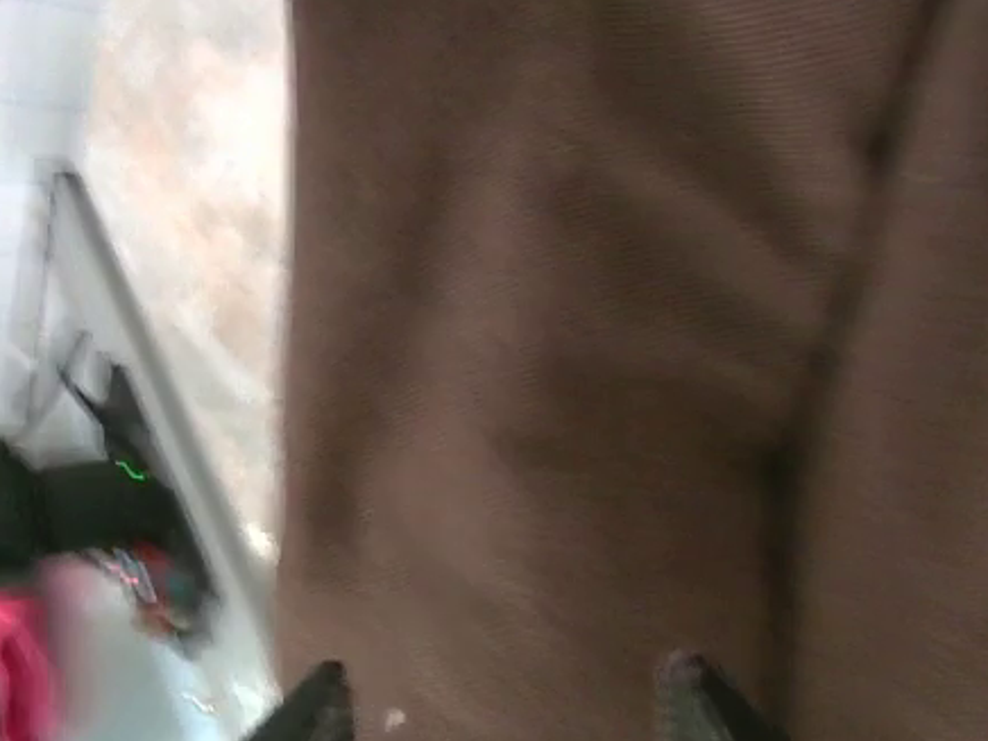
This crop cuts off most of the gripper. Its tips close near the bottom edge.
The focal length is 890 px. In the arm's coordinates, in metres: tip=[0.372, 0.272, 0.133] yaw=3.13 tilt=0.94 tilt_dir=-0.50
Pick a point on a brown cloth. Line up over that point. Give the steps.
Brown cloth: pixel (751, 288)
Where the gripper would land: (946, 546)
Error right in the image ≈ -0.033 m
Error up in the image ≈ 0.047 m
Image right, in the arm's axes = (cos(yaw), sin(yaw)) = (cos(3.13), sin(3.13)) = (-1.000, 0.012)
Image up, in the arm's axes = (-sin(yaw), cos(yaw)) = (-0.012, -1.000)
Move = error right × image right + error up × image up = -0.033 × (-1.000, 0.012) + 0.047 × (-0.012, -1.000) = (0.032, -0.047) m
New position = tip + move = (0.372, 0.272) + (0.032, -0.047) = (0.404, 0.225) m
Distance to move = √(0.032² + (-0.047)²) = 0.057 m
Lined up before moving (within 0.02 m)? 0.057 ≥ 0.02, so no
